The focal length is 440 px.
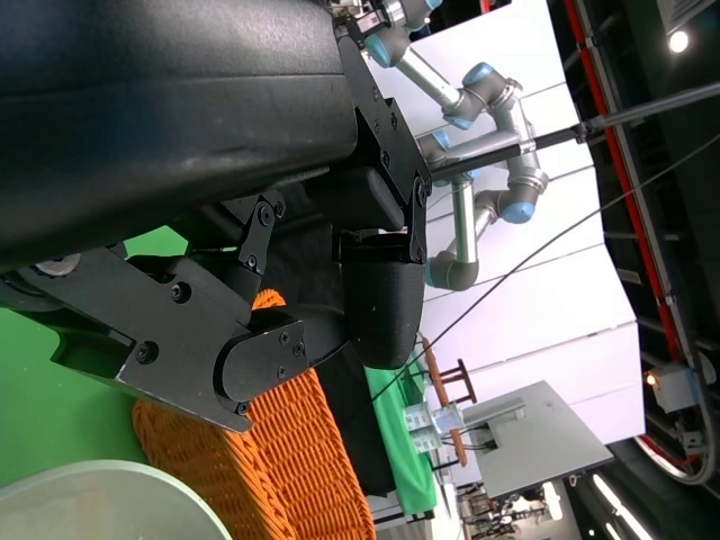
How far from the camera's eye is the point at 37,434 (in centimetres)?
23.2

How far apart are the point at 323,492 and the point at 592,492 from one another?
630.4cm

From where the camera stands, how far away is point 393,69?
190.5 cm

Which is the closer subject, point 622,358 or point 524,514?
point 622,358

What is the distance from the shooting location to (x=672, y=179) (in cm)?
380.0

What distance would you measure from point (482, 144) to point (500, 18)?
1.974ft

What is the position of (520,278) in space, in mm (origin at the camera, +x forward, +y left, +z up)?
(2088, -729, -34)

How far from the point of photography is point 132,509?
18.4 cm

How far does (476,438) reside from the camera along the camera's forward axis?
1514 mm

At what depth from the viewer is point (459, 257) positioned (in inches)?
60.12

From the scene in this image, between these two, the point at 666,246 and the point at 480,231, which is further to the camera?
the point at 666,246

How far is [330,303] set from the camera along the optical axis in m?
0.90

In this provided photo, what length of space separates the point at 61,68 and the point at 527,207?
1.75 metres

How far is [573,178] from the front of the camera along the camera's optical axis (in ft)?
6.41

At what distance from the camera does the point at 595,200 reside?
6.491ft

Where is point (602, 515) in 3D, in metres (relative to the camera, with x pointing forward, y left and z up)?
(5.458, -2.965, -3.084)

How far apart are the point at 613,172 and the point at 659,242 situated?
1.06 m

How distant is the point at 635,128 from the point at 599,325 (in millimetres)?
2947

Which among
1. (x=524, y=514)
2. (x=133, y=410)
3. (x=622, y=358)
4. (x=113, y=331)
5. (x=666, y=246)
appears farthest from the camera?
(x=524, y=514)

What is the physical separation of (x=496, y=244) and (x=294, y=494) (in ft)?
5.90

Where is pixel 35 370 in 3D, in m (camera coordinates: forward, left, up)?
(0.243, 0.187, -0.056)

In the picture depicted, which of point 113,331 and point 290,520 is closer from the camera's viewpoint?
point 113,331

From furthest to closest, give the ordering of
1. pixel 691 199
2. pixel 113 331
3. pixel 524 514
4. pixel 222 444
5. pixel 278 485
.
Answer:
pixel 524 514, pixel 691 199, pixel 278 485, pixel 222 444, pixel 113 331
